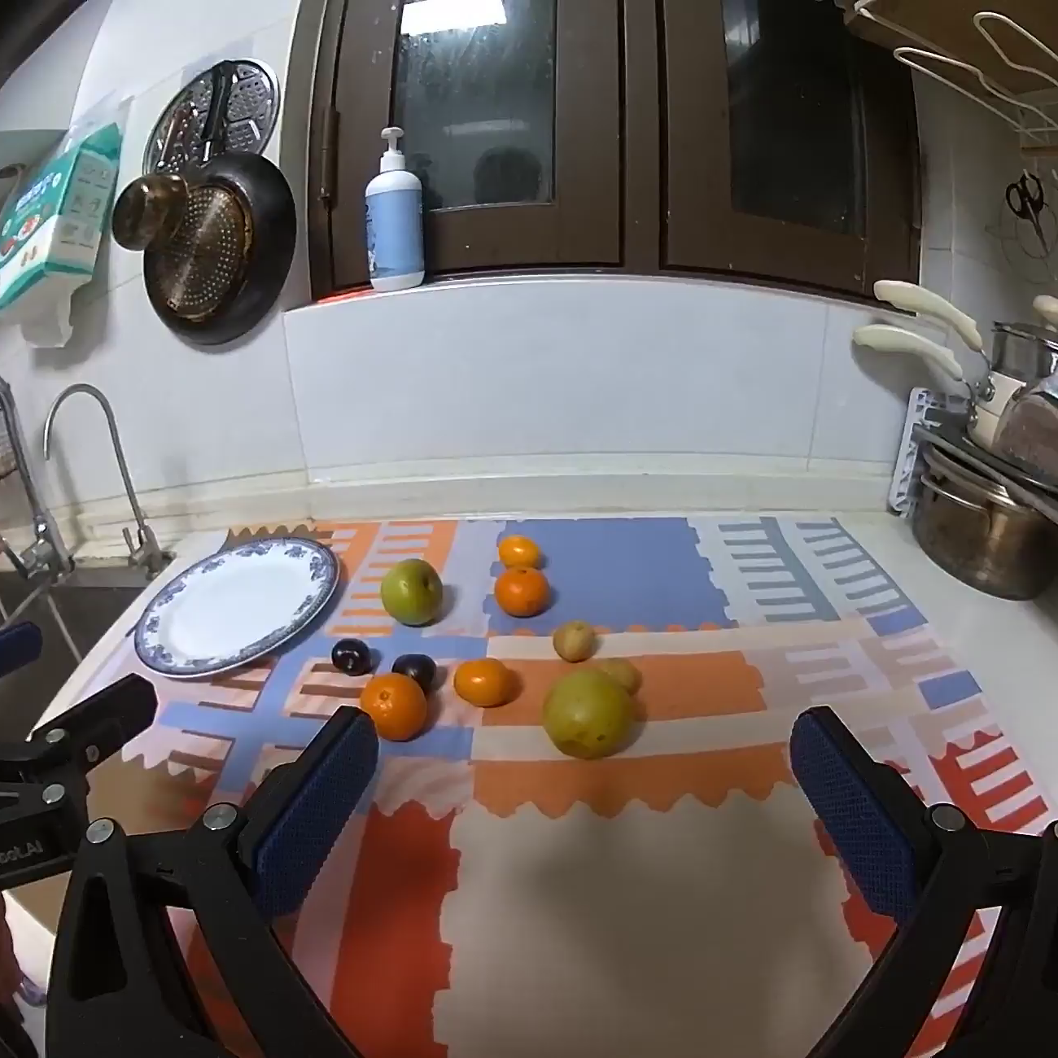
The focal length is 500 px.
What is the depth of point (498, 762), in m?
0.26
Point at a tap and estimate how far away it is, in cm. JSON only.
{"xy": [154, 553], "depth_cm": 44.7}
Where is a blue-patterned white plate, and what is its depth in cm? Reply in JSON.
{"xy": [235, 604], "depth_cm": 37.9}
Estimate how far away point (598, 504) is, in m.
0.54
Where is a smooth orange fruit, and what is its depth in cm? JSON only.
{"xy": [394, 699], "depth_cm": 26.1}
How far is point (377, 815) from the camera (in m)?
0.23
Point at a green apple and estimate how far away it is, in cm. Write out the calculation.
Pixel: (412, 585)
Endpoints: (411, 559), (411, 625)
Size in the image = 625 - 559 = 66 px
Actual size ≈ 4.9 cm
Depth = focal length * actual size / size in the image = 500 * 4.9 / 66 = 37.1 cm
